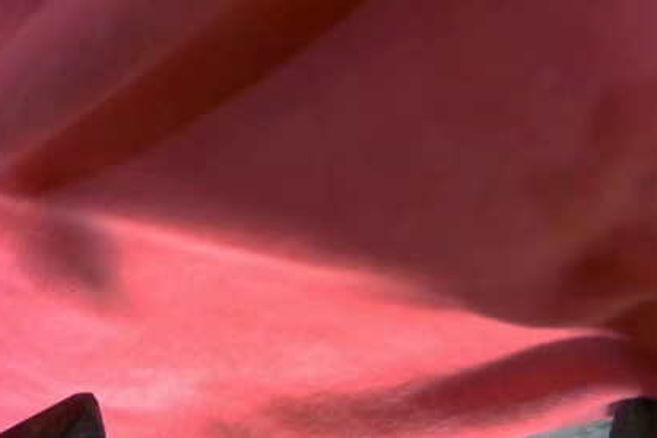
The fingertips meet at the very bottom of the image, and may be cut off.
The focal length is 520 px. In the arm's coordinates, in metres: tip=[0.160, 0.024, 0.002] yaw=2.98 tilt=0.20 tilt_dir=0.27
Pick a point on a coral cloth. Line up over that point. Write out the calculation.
Coral cloth: at (370, 210)
Where the gripper would land: (369, 367)
Offset right in the picture ≈ 0.000 m
Offset up in the picture ≈ 0.037 m
Picture right, in the arm's axes = (cos(yaw), sin(yaw)) = (cos(2.98), sin(2.98)) = (-0.987, 0.161)
Picture up, in the arm's axes = (-sin(yaw), cos(yaw)) = (-0.161, -0.987)
Move = offset right · picture right + offset up · picture up = 0.000 · (-0.987, 0.161) + 0.037 · (-0.161, -0.987) = (-0.006, -0.037) m
Goal = tip + move = (0.160, 0.024) + (-0.006, -0.037) = (0.154, -0.013) m
Length of the move = √((-0.006)² + (-0.037)²) = 0.037 m
Lined up before the move (within 0.02 m)? 0.037 ≥ 0.02, so no
